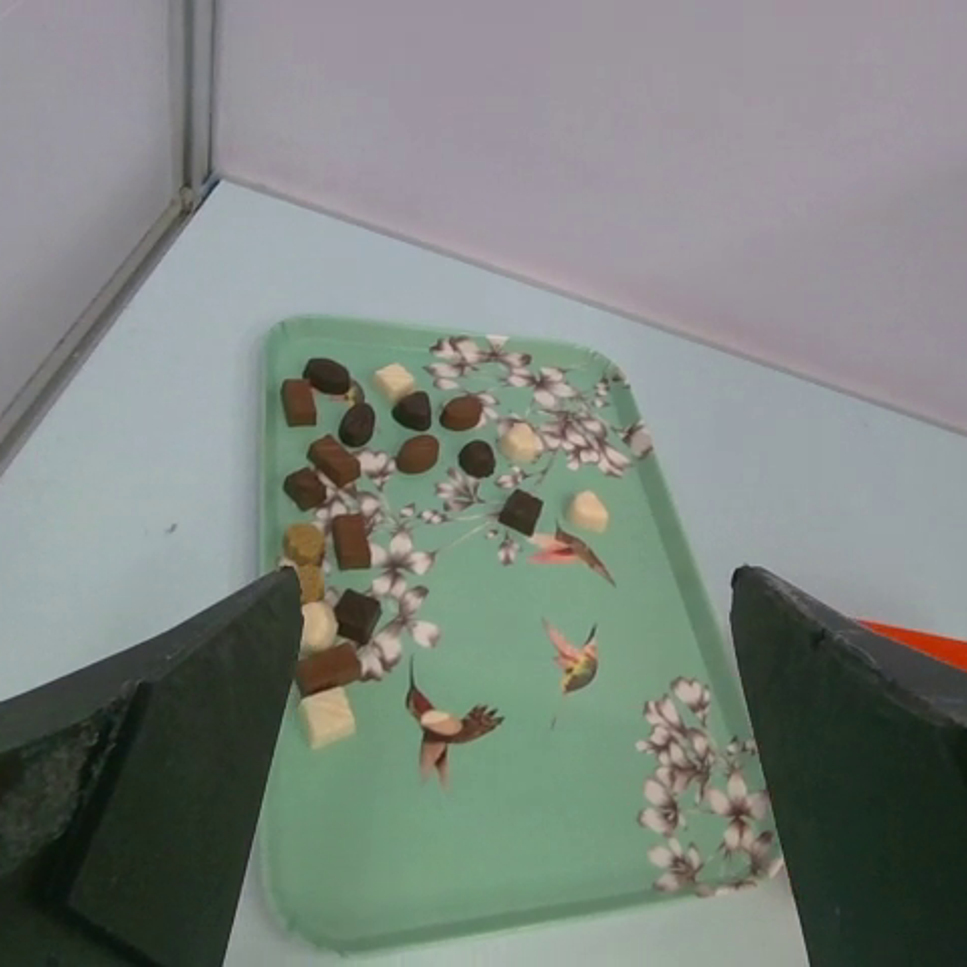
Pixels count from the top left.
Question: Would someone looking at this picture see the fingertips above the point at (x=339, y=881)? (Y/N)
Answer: Y

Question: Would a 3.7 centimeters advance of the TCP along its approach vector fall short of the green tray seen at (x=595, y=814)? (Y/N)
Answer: Y

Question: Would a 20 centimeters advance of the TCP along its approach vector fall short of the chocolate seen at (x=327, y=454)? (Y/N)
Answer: Y

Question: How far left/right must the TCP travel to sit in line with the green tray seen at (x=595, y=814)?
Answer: 43 millimeters right

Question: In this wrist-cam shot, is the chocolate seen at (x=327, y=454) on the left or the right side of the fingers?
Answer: left

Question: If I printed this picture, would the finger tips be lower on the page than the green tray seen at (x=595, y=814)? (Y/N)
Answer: N

